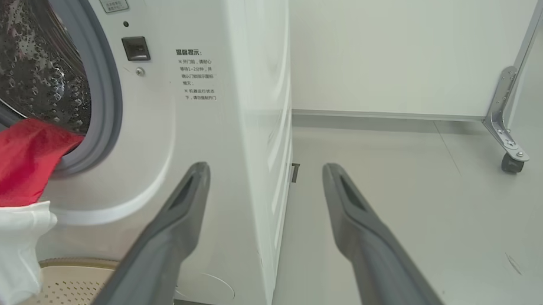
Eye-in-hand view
Query: Tell me how far into the scene the spot at column 264, row 163 sits, measured from the camera. [centimeters] Just the number.
Result: 37.4
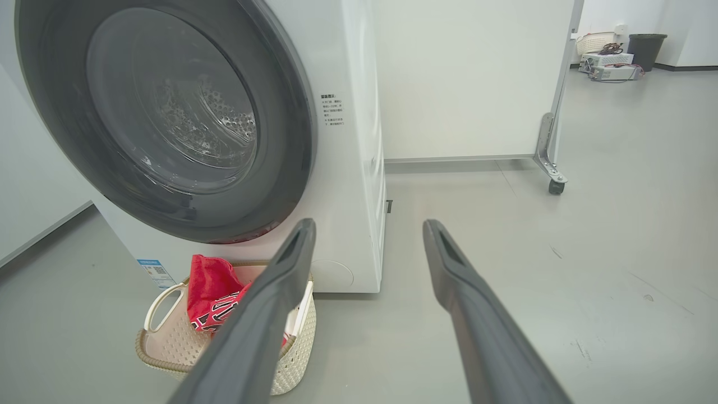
Query: Tell me how far into the scene the spot at column 435, row 105 sits, measured from the camera. [centimeters] Just the number.
Result: 95.5
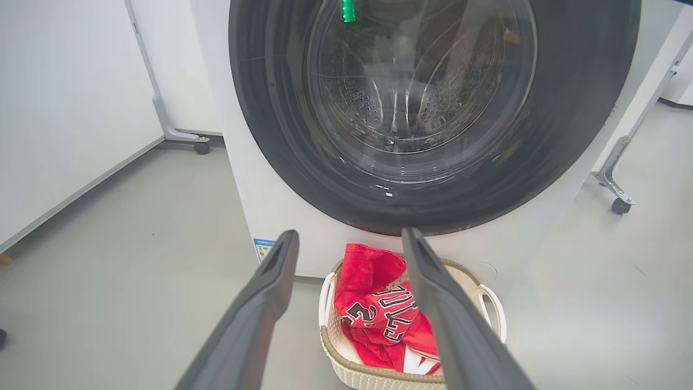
Query: Tell me how far into the scene the spot at column 150, row 341 sits, measured from the camera. [centimeters] Just the number.
Result: 50.8
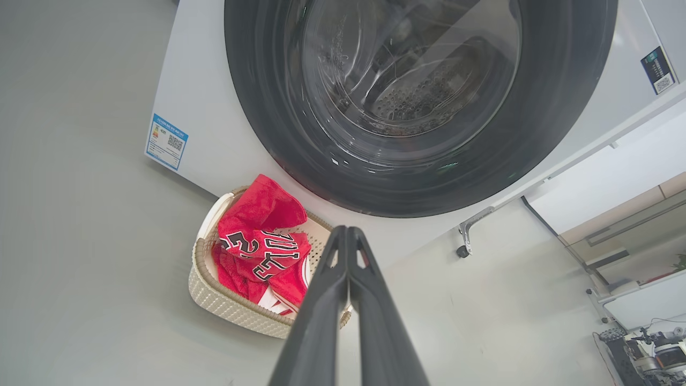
Query: Tell me how far into the scene the spot at column 460, row 354 sits, measured from the camera. [centimeters] Just the number.
Result: 85.9
